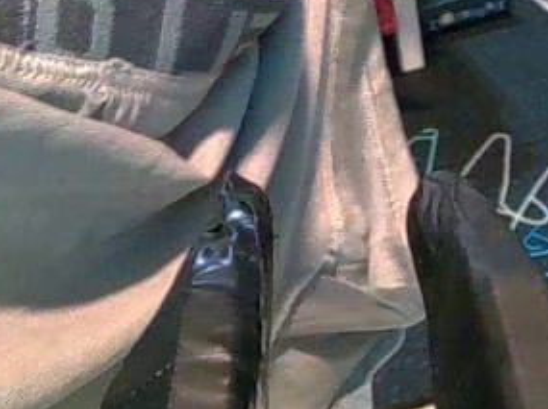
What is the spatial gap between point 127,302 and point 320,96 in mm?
67

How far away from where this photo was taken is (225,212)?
0.09 metres

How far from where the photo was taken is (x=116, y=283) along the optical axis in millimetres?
102

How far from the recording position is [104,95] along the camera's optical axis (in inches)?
4.78

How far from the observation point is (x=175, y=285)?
83 mm

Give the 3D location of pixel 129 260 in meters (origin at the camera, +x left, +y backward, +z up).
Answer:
(0.019, -0.107, -0.007)

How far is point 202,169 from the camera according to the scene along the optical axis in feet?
0.39

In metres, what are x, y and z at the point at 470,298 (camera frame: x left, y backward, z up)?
(-0.019, -0.079, -0.009)

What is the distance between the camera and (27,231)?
0.10 meters

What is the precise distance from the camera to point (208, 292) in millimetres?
79

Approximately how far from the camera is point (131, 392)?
0.238ft

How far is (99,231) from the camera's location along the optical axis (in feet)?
0.35

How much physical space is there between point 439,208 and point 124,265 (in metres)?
0.04

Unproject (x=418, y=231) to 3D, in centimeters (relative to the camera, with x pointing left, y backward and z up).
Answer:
(-1.8, -10.0, -0.3)

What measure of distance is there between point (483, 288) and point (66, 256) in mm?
56
